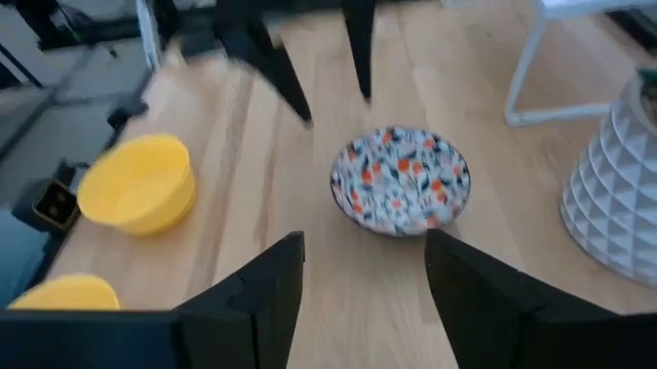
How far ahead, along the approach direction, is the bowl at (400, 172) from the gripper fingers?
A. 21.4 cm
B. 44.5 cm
A.
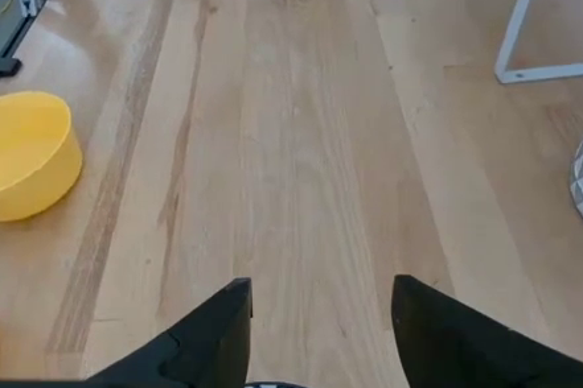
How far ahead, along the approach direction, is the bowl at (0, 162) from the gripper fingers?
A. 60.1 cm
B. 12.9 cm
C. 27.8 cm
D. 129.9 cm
C.
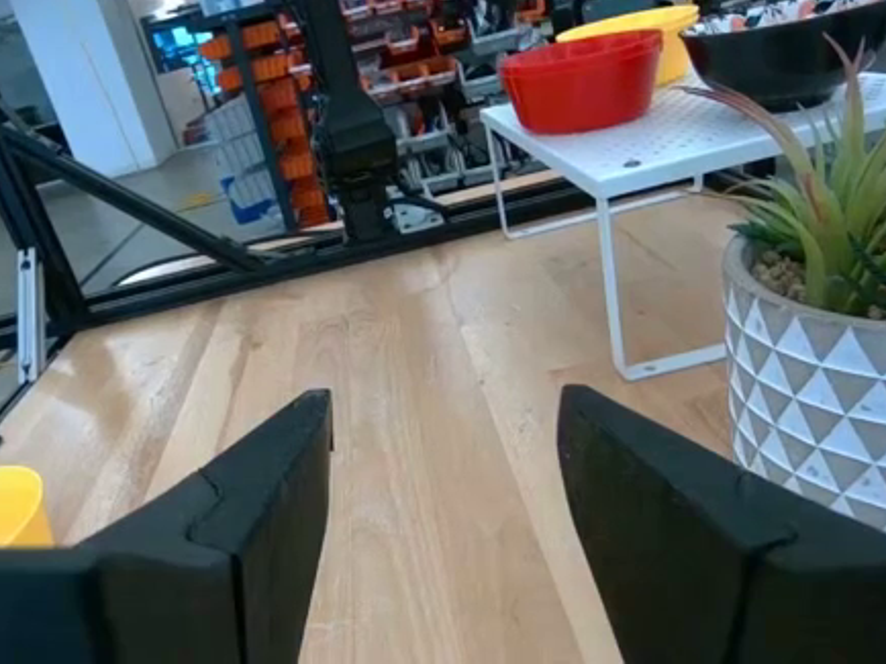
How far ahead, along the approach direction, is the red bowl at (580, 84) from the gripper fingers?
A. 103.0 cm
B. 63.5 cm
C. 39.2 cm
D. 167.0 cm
C.
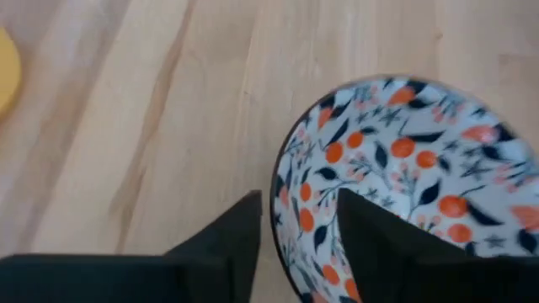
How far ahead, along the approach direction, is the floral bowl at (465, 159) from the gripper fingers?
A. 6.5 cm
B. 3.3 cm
B.
